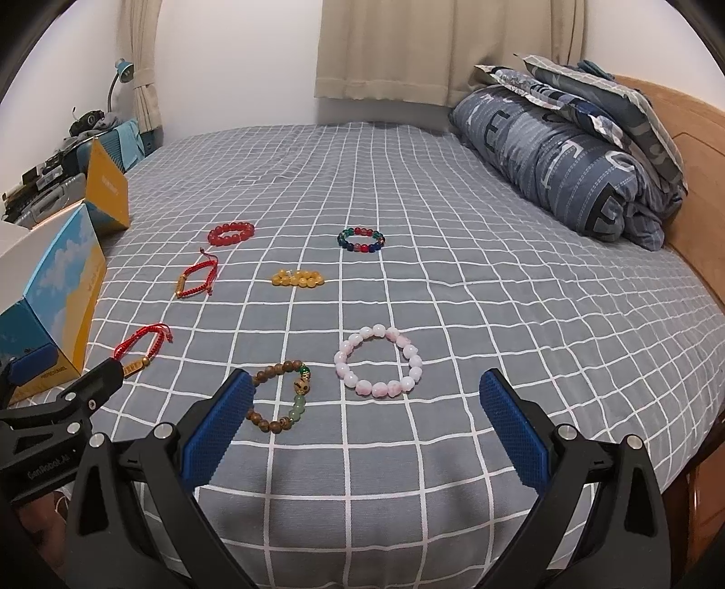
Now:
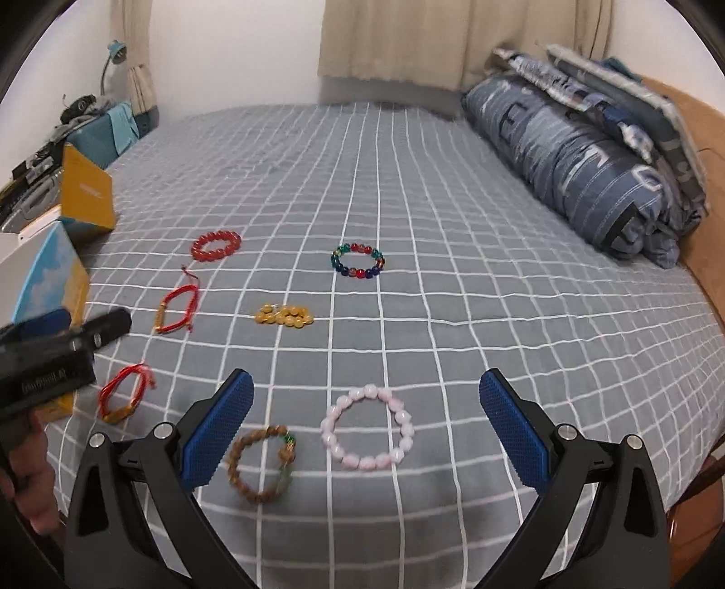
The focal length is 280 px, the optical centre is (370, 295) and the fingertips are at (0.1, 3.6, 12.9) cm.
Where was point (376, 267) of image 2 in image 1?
[378, 243]
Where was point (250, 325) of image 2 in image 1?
[266, 287]
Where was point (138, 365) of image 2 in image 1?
[156, 325]
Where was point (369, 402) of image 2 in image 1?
[379, 341]
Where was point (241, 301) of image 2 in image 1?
[258, 270]
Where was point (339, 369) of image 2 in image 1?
[349, 316]
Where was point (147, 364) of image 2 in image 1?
[166, 324]
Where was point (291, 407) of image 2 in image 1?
[306, 346]
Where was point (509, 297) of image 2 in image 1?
[499, 265]
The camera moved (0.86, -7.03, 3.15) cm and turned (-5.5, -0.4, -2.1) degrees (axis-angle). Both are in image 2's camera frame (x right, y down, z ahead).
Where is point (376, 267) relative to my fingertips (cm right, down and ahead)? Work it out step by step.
Same point in image 1: (378, 243)
Lens distortion: small
With the camera's turn undone = (378, 243) rotated by (5.5, 0.4, 2.1) degrees = (383, 215)
Shift in y = 215 - 267 = -52 px
Pixels from centre = 215 - 295 = -80 px
Depth = (focal length × move down - pixels from centre × move ahead) / shift = (280 × (-7.03) - (-80) × 3.15) / (-52) = (-1968.4 - (-252)) / (-52) = -1716.4 / (-52) = 33.0 cm
Right of the camera = (x - centre x) × depth / focal length = (376 - 370) × 33.0 / 280 = 0.7 cm
Down from the camera = (y - centre y) × depth / focal length = (267 - 295) × 33.0 / 280 = -3.3 cm
From the fingertips = (right, down, depth) - fingertips = (0.7, -3.3, 33.0) - (0.1, 3.6, 12.9) = (0.6, -6.9, 20.1) cm
Between the fingers? no
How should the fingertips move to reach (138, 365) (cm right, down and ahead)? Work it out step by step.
Same point in image 1: (156, 325)
Lens distortion: too large to triangulate
Depth by eye ≈ 20.5 cm
Right of the camera ≈ -23.6 cm
Down from the camera ≈ 7.2 cm
From the fingertips = (right, down, depth) - fingertips = (-23.6, 7.2, 20.5) - (0.1, 3.6, 12.9) = (-23.7, 3.6, 7.6) cm
Between the fingers? no
